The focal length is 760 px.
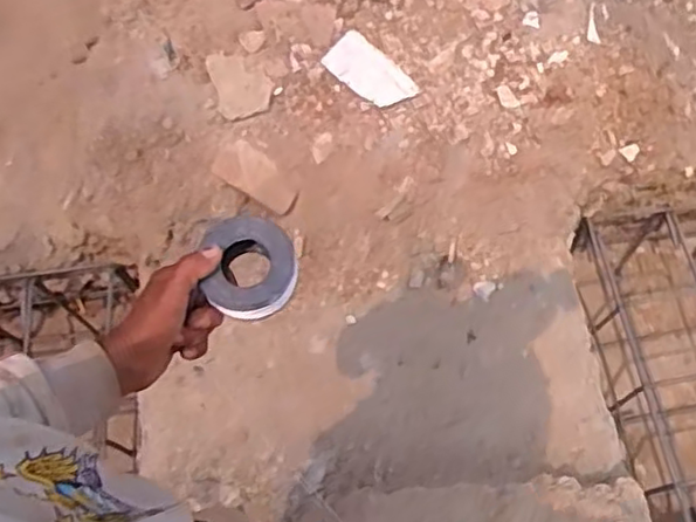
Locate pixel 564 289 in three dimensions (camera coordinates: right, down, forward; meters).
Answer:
(0.526, 0.070, 1.823)

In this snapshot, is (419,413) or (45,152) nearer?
(419,413)

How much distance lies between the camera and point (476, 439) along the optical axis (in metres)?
1.741

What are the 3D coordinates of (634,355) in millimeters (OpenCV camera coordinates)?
(921, 303, 2402)

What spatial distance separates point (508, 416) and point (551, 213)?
50.9cm

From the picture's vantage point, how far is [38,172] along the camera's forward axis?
6.777ft

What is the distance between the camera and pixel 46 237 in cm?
198.3

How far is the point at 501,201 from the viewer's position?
5.979 ft

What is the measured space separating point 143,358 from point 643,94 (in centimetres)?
165.0

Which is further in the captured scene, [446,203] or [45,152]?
[45,152]

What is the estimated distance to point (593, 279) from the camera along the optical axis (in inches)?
97.89

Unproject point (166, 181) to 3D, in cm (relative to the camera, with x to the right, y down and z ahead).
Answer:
(-43.6, -19.0, 184.1)

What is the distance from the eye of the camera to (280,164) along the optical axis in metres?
1.793

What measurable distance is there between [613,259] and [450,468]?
1092 mm

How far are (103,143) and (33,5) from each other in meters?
0.705

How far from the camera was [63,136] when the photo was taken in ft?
6.887

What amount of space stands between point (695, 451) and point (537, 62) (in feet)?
4.296

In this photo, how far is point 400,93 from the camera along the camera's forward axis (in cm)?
179.1

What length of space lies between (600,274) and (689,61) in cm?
73.4

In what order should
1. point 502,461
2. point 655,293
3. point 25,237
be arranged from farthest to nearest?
point 655,293 > point 25,237 > point 502,461

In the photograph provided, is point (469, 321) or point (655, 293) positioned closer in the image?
point (469, 321)

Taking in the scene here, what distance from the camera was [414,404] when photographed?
1.762m

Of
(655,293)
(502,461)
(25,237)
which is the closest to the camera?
(502,461)
